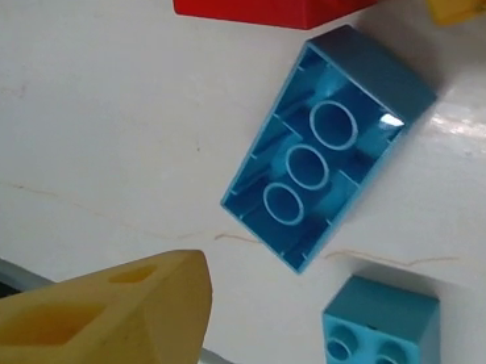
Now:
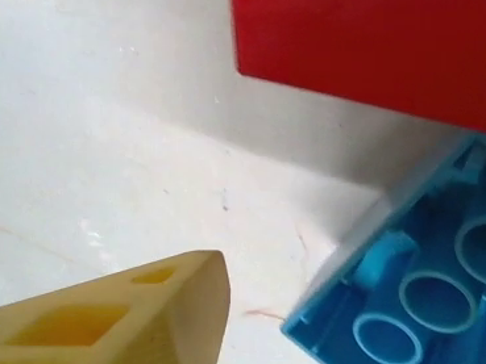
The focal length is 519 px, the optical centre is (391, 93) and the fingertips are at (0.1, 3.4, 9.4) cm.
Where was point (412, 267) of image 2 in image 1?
[291, 144]
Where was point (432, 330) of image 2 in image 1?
[307, 189]
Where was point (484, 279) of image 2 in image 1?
[328, 145]
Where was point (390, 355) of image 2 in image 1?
[286, 215]
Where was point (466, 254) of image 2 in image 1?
[317, 129]
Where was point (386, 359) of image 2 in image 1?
[284, 219]
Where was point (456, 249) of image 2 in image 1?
[311, 126]
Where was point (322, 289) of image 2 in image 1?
[241, 166]
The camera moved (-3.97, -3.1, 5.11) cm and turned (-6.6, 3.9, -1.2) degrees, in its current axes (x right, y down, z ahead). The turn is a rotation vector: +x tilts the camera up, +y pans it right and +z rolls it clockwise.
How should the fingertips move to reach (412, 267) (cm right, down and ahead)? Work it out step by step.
Same point in image 1: (291, 144)
Lens distortion: small
Corrected for the turn = (291, 144) rotated by (6.6, -3.9, 1.2) degrees = (254, 82)
Shift in y = 82 − 267 = -185 px
Pixels from centre = 82 − 93 = -11 px
Depth = (focal length × move down − pixels from centre × move ahead) ÷ shift = (519 × (-3.1) − (-11) × 5.11) ÷ (-185) = (-1608.9 − (-56.21)) ÷ (-185) = -1552.69 ÷ (-185) = 8.4 cm
Right of the camera = (x − centre x) × depth ÷ focal length = (412 − 391) × 8.4 ÷ 519 = 0.3 cm
Down from the camera = (y − centre y) × depth ÷ focal length = (267 − 93) × 8.4 ÷ 519 = 2.8 cm
From the fingertips = (right, down, depth) − fingertips = (0.3, 2.8, 8.4) − (0.1, 3.4, 9.4) = (0.2, -0.6, -1.0) cm
Between the fingers? yes
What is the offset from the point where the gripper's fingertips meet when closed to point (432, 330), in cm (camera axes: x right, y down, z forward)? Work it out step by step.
Same point in image 1: (307, 189)
Lens distortion: small
Corrected for the turn = (307, 189) rotated by (6.6, -3.9, 1.2) degrees = (270, 127)
Shift in y = 127 − 330 = -203 px
Pixels from centre = 127 − 93 = 34 px
Depth = (focal length × move down − pixels from centre × move ahead) ÷ shift = (519 × (-3.1) − 34 × 5.11) ÷ (-203) = (-1608.9 − 173.74) ÷ (-203) = -1782.64 ÷ (-203) = 8.8 cm
Right of the camera = (x − centre x) × depth ÷ focal length = (432 − 391) × 8.8 ÷ 519 = 0.7 cm
Down from the camera = (y − centre y) × depth ÷ focal length = (330 − 93) × 8.8 ÷ 519 = 4.0 cm
From the fingertips = (right, down, depth) − fingertips = (0.7, 4.0, 8.8) − (0.1, 3.4, 9.4) = (0.6, 0.6, -0.6) cm
Between the fingers? yes
